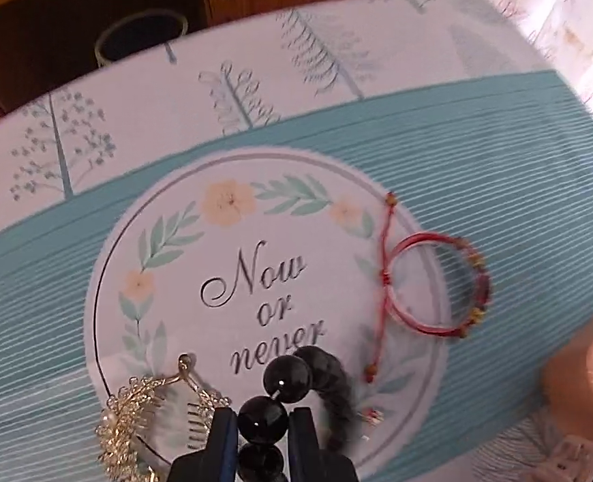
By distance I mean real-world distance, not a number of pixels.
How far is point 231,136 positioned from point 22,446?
235mm

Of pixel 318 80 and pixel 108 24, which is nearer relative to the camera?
pixel 318 80

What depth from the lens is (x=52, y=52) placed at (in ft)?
2.334

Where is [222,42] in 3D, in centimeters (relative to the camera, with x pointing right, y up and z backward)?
(-5.6, 16.3, -30.9)

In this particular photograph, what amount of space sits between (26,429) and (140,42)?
0.847 m

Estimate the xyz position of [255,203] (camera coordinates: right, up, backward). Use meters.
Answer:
(-0.024, 0.023, -0.248)

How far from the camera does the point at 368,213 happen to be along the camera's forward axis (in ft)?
0.815

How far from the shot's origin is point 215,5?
2.483 ft

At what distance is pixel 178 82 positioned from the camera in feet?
0.950

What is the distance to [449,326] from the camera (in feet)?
0.729

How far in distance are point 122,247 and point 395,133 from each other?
0.191 metres

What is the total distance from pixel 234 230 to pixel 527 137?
9.17 inches

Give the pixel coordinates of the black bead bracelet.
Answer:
[275,416]

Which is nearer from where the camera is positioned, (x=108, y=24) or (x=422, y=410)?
(x=422, y=410)

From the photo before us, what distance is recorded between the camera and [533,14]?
48.6 cm

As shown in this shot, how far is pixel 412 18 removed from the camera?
0.335m

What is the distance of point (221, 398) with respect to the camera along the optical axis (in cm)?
20.2

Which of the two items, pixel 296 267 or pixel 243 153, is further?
pixel 243 153
